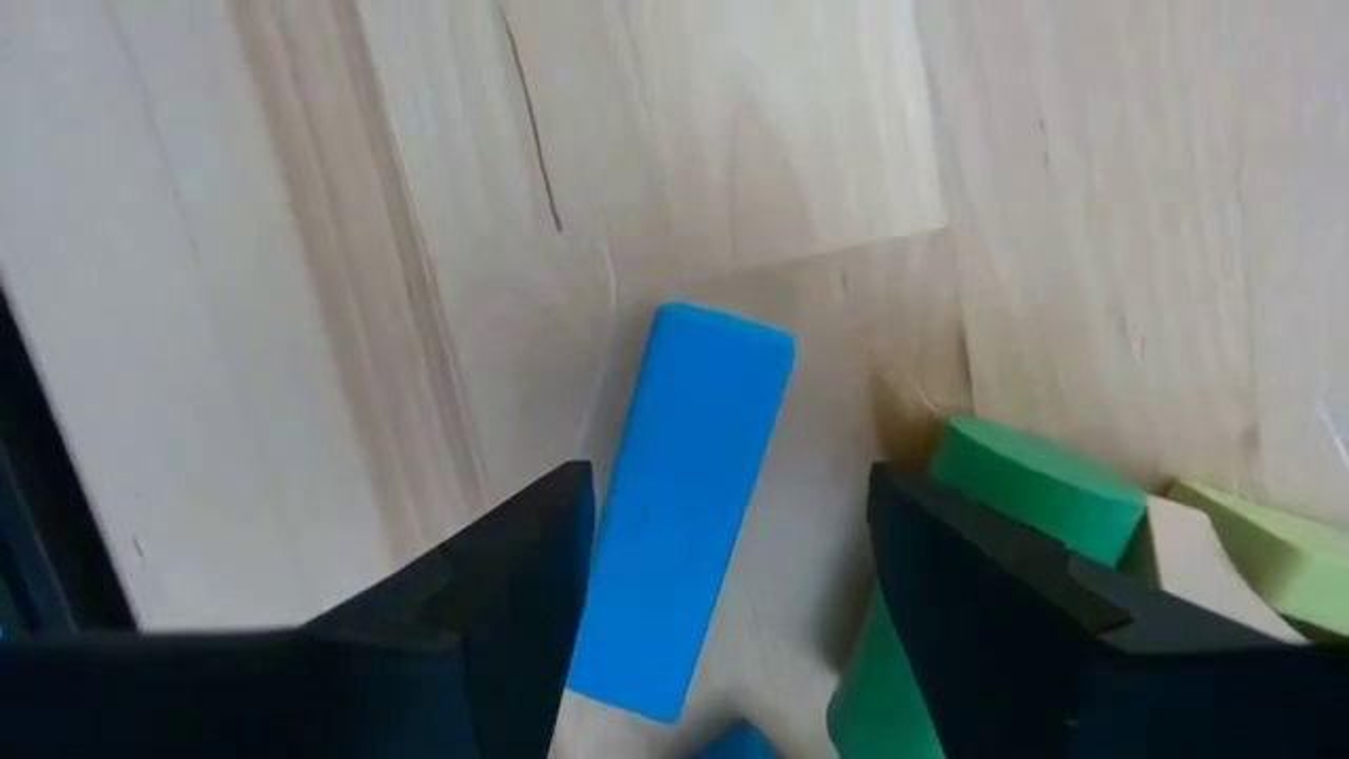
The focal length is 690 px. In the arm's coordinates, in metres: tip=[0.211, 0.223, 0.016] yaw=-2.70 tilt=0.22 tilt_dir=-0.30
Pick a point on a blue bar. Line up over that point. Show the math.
Blue bar: pixel (690, 507)
Spot straight below the gripper: (746, 479)
Offset right in the image ≈ -0.009 m
Offset up in the image ≈ -0.006 m
Image right, in the arm's axes = (cos(yaw), sin(yaw)) = (cos(-2.70), sin(-2.70)) = (-0.904, -0.427)
Image up, in the arm's axes = (-sin(yaw), cos(yaw)) = (0.427, -0.904)
Move = offset right × image right + offset up × image up = -0.009 × (-0.904, -0.427) + (-0.006) × (0.427, -0.904) = (0.006, 0.009) m
Goal = tip + move = (0.211, 0.223) + (0.006, 0.009) = (0.217, 0.232) m
Length of the move = √(0.006² + 0.009²) = 0.011 m
Already lined up (within 0.02 m)? 0.011 < 0.02, so yes
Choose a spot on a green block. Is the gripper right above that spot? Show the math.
Green block: pixel (1035, 496)
Spot straight below the gripper: (746, 479)
Offset right in the image ≈ 0.043 m
Offset up in the image ≈ 0.003 m
Image right, in the arm's axes = (cos(yaw), sin(yaw)) = (cos(-2.70), sin(-2.70)) = (-0.904, -0.427)
Image up, in the arm's axes = (-sin(yaw), cos(yaw)) = (0.427, -0.904)
Move = offset right × image right + offset up × image up = 0.043 × (-0.904, -0.427) + 0.003 × (0.427, -0.904) = (-0.038, -0.021) m
Goal = tip + move = (0.211, 0.223) + (-0.038, -0.021) = (0.173, 0.202) m
Length of the move = √((-0.038)² + (-0.021)²) = 0.043 m
Lined up (within 0.02 m)? 0.043 ≥ 0.02, so no
